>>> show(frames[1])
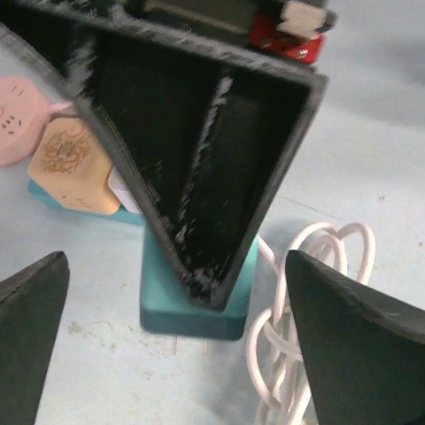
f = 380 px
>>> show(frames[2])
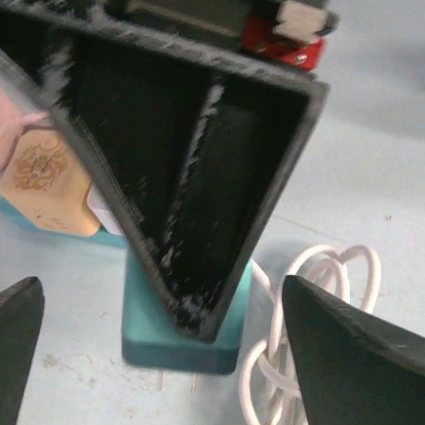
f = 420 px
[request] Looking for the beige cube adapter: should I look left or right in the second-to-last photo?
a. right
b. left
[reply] b. left
